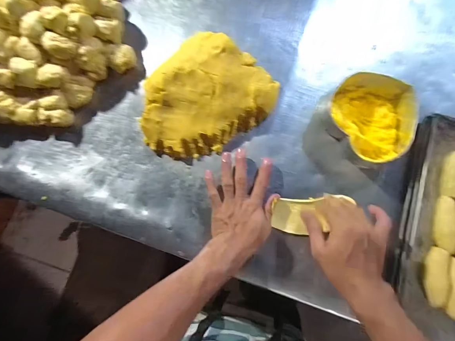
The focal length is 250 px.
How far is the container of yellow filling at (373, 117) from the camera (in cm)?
45.6
